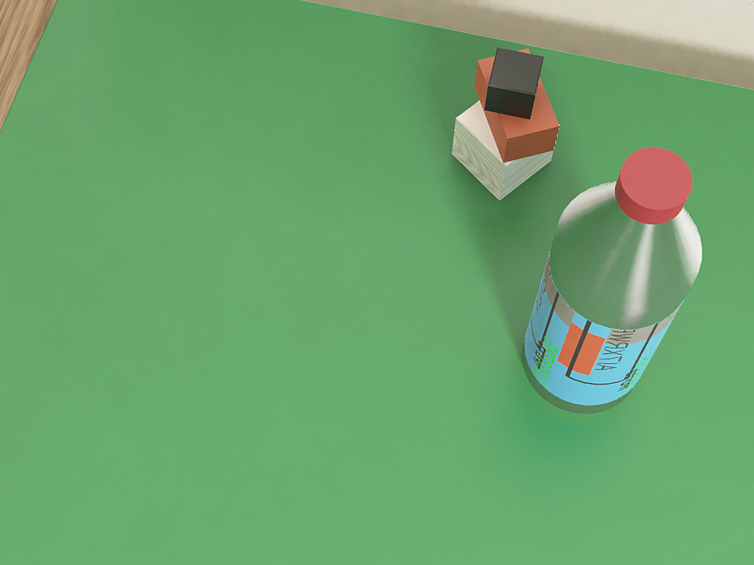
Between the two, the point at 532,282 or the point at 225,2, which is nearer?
the point at 532,282

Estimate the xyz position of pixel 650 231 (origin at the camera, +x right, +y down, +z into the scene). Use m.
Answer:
(0.117, -0.022, 0.522)

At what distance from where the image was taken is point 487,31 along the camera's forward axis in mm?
895

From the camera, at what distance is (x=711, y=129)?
0.758m

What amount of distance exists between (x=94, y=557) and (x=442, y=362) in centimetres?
21.8

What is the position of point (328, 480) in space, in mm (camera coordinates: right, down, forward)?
(-26, 108, 665)

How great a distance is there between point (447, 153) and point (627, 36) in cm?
19.7

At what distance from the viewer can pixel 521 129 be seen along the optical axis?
26.66 inches

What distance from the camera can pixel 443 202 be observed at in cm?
73.7

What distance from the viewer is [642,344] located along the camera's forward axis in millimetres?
593

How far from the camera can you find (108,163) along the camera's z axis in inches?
29.46

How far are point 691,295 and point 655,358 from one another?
0.152 ft

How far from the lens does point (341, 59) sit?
0.780m

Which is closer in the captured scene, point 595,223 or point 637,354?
point 595,223

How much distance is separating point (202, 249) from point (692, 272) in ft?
0.986

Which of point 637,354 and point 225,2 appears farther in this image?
point 225,2

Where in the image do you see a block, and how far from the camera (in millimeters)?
(513,83), 659 millimeters

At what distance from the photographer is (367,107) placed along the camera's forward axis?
765 millimetres
